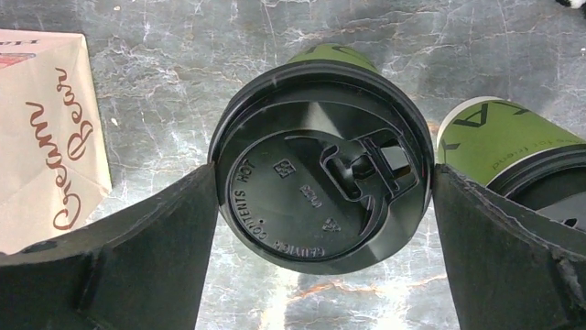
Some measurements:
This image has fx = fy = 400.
Query: How far off is the black lid at pixel (x=322, y=156) from whoever took this picture? (in mm)
Result: 138
Query: Would you say the cream printed paper bag at pixel (x=26, y=167) is left or right of the gripper?
Result: left
Query: How far into the scene is the cream printed paper bag at pixel (x=26, y=167), counting from the camera? (in mm)
Result: 191
